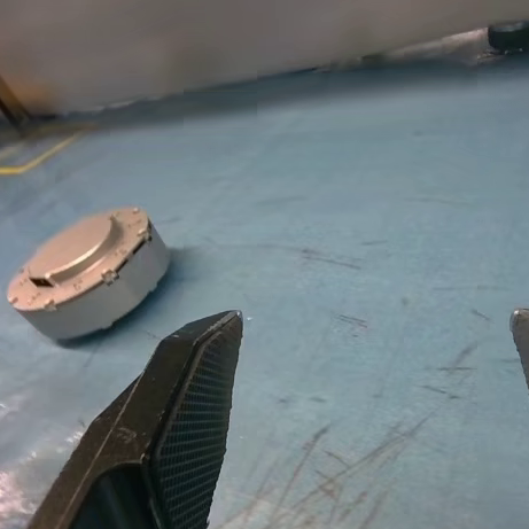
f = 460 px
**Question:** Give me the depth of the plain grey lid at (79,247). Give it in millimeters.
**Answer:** about 282 millimeters

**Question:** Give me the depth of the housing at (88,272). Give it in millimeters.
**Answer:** about 271 millimeters

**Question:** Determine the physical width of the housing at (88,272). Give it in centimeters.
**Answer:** about 9.3 centimeters

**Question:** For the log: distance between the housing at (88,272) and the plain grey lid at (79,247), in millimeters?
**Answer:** about 22 millimeters

